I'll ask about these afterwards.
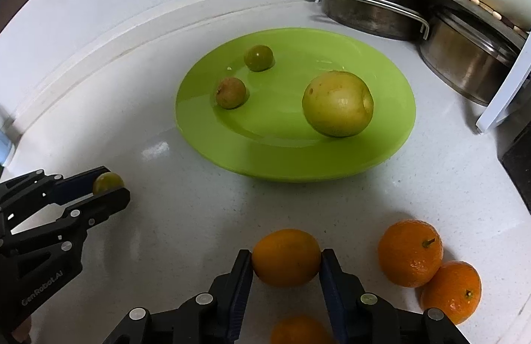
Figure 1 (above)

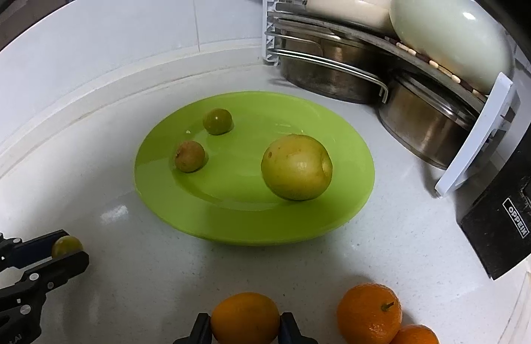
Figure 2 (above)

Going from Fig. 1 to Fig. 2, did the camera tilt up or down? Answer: up
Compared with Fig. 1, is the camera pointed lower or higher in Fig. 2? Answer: higher
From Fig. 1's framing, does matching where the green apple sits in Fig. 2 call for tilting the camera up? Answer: yes
